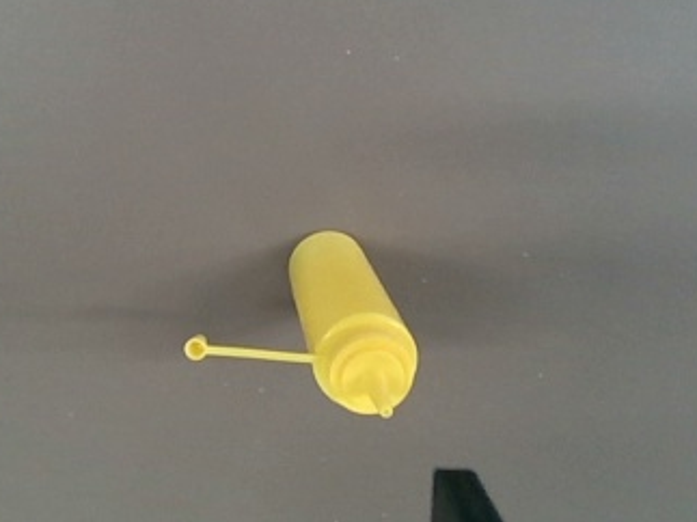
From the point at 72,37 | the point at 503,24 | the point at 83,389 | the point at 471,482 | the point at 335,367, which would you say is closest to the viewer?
the point at 471,482

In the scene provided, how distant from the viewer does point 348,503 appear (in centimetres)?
57.3

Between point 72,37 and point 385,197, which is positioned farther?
point 385,197

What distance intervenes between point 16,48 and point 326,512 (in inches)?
14.04

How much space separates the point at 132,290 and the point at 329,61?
0.18m

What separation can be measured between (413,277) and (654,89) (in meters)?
0.18

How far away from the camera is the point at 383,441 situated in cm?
56.1

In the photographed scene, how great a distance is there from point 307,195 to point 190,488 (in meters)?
0.21

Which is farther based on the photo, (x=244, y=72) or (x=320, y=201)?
(x=320, y=201)

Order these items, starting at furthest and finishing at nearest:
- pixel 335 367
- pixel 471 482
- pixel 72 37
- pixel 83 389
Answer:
1. pixel 83 389
2. pixel 72 37
3. pixel 335 367
4. pixel 471 482

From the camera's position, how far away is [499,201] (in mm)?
517

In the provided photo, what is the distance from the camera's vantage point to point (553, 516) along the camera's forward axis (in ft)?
1.96

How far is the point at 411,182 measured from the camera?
1.659 feet

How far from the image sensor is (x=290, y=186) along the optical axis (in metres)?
0.50

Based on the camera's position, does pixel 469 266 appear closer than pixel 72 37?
No

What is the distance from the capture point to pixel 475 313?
1.771 ft

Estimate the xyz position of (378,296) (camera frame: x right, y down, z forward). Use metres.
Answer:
(0.014, 0.017, 0.410)

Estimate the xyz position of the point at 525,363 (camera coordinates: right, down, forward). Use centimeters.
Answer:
(11.1, 6.4, 55.6)

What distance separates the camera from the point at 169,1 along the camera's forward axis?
45.2cm

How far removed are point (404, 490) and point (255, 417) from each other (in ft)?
0.37

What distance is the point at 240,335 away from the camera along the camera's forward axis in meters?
0.52

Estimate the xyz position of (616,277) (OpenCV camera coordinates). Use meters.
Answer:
(0.165, 0.009, 0.545)

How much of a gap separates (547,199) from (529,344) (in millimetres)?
95
